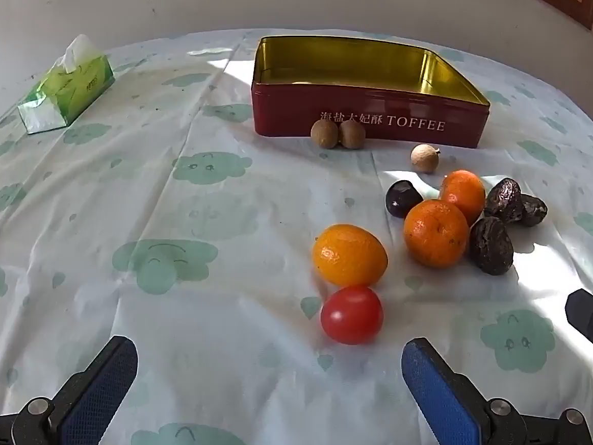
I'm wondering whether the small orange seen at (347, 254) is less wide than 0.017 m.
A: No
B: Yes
A
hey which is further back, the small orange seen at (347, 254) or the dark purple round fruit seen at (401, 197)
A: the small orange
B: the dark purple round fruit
B
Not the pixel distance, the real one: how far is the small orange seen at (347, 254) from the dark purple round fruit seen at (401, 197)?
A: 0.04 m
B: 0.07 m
B
